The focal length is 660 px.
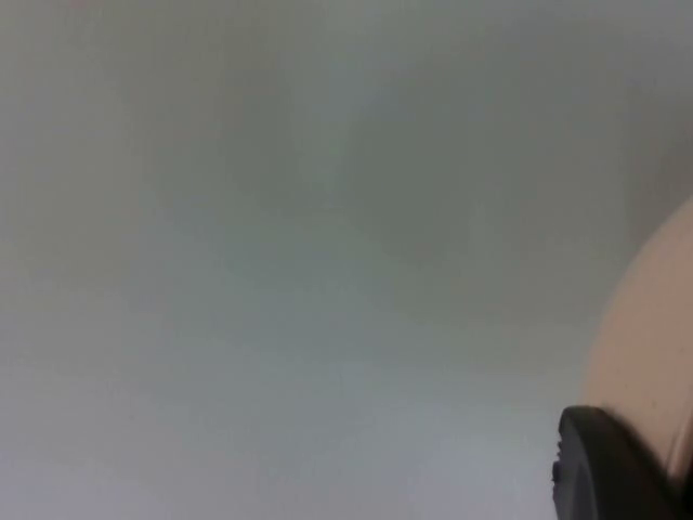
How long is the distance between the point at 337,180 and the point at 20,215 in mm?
116

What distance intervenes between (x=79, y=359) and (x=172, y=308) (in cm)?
3.9

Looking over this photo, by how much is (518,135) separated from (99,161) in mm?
154

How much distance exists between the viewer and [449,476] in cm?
25.4

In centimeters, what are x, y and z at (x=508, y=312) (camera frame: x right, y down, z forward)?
(5.9, 1.5, 25.0)

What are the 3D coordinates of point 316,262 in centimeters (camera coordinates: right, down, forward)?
(-1.3, -0.3, 24.7)

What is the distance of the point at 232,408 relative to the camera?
0.250 metres

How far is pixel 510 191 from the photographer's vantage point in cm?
24.7

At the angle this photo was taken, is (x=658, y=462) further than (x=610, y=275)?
No

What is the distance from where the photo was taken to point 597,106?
24.7 centimetres

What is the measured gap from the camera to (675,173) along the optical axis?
0.249 m

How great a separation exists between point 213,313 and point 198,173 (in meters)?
0.052

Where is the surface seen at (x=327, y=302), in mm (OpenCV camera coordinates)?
(-9, 12, 248)

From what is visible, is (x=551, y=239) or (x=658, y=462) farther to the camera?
(x=551, y=239)

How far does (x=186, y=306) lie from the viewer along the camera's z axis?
0.247 metres

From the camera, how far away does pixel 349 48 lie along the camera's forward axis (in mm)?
243

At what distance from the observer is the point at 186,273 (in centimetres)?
24.6

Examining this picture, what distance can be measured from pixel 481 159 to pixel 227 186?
0.094 m

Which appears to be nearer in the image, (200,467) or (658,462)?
(658,462)

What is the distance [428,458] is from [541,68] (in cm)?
15.1

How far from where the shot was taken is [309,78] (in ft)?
0.798
